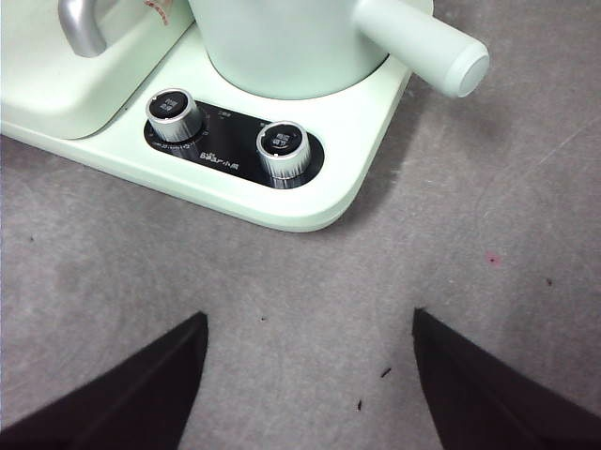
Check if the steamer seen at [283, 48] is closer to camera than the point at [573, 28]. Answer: yes
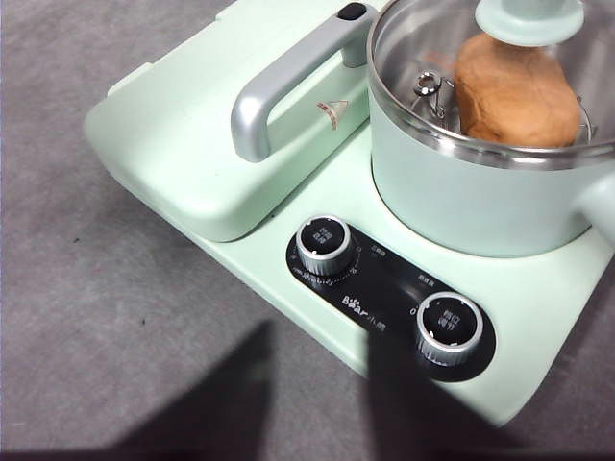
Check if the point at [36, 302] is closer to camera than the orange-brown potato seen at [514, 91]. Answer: no
